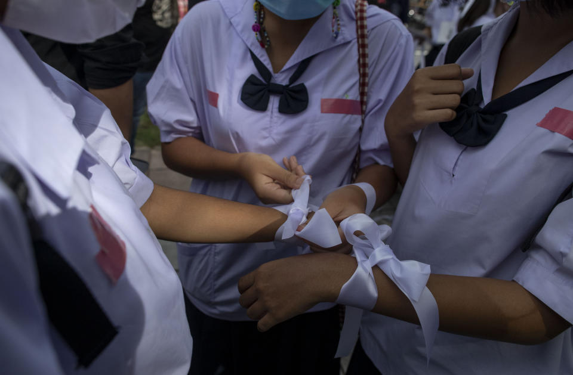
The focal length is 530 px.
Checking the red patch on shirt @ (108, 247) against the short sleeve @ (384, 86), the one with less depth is the red patch on shirt.
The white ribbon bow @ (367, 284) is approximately 13.2 centimeters in width.
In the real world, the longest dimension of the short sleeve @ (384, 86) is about 26.3 centimeters.
